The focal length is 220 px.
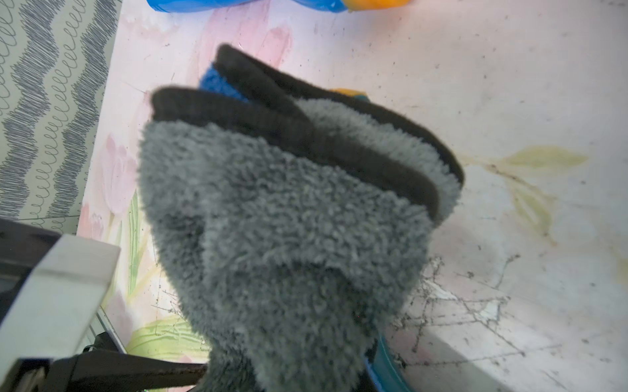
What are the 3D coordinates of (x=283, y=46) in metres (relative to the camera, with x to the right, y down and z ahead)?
(-0.025, -0.112, 0.178)

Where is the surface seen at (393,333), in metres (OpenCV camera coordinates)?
(0.049, 0.080, 0.141)

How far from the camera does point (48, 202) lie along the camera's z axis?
0.366 metres

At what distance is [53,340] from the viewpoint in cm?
7.4

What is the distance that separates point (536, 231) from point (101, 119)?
1.625ft

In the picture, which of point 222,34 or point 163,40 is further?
point 163,40

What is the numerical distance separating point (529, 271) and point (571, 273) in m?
0.015

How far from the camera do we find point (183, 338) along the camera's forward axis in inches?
9.00

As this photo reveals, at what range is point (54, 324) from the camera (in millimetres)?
74

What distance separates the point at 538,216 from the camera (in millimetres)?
112

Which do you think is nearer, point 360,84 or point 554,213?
point 554,213

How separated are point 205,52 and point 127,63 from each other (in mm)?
161

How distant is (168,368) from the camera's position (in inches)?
5.36

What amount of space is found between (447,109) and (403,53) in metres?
0.043

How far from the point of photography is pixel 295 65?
0.565ft

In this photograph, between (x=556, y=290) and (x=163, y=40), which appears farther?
(x=163, y=40)

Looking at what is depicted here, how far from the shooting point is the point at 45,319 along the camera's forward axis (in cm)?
7.2

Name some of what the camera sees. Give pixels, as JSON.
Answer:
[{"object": "cloth", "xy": [288, 238]}]
